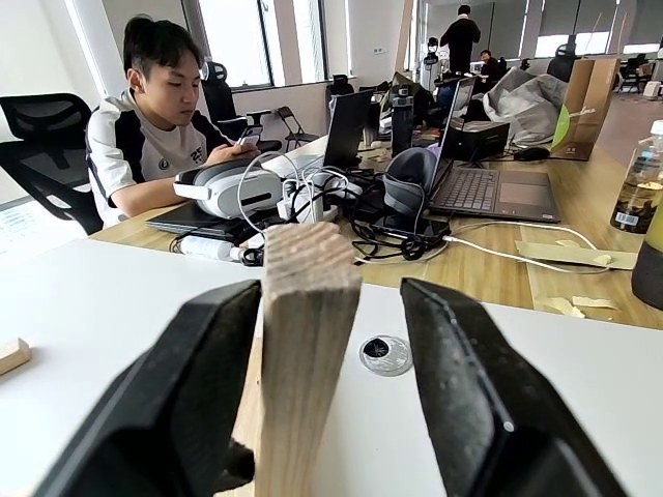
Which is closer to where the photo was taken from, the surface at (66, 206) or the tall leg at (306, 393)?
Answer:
The tall leg at (306, 393)
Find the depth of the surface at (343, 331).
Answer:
3.6 in
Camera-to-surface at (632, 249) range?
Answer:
19.2 in
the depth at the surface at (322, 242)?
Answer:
4.3 in
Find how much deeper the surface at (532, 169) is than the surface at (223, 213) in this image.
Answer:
10.2 in
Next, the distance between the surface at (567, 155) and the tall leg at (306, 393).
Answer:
46.3 in
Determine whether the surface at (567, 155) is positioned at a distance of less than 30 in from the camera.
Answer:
No
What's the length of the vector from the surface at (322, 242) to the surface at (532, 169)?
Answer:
39.5 in
